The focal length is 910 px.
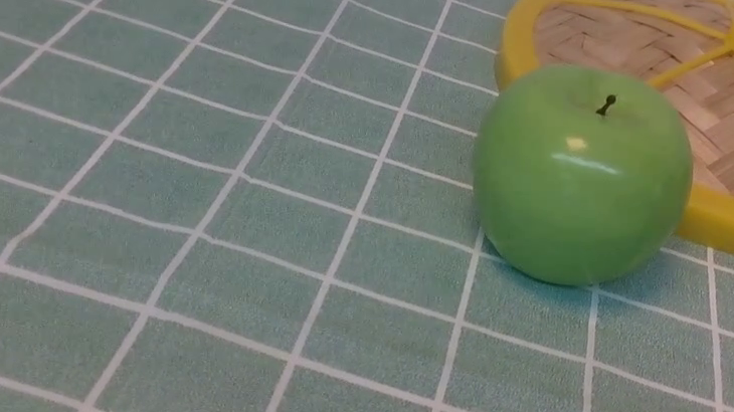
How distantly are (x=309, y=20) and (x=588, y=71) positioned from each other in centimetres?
16.2

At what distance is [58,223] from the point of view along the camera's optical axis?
1.006 feet

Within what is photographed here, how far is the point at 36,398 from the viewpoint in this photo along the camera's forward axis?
0.831ft

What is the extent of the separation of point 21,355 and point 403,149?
0.574 feet

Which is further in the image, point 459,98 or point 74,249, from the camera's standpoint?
point 459,98

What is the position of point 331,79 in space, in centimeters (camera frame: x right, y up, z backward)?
(-1.5, 5.5, -40.7)

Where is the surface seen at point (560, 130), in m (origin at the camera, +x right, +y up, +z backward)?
(0.064, 0.025, -0.298)

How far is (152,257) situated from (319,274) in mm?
55

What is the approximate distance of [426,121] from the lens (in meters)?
0.398

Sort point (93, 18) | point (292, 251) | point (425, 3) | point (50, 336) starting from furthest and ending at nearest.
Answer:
point (425, 3) > point (93, 18) > point (292, 251) > point (50, 336)

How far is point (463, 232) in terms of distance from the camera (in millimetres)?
347

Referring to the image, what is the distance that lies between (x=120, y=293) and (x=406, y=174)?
0.128 m

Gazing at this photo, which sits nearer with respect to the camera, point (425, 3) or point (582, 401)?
point (582, 401)

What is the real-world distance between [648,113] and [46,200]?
0.206 m

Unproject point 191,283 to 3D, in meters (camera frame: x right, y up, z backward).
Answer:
(-0.057, -0.025, -0.298)

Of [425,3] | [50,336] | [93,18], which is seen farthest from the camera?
[425,3]

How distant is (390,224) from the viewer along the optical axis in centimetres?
34.1

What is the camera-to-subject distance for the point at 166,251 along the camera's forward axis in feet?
1.006

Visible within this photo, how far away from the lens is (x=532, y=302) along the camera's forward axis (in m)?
0.325

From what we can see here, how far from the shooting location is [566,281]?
324 millimetres

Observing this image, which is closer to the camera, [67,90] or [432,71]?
[67,90]

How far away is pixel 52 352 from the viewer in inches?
10.49

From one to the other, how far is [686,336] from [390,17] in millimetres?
220
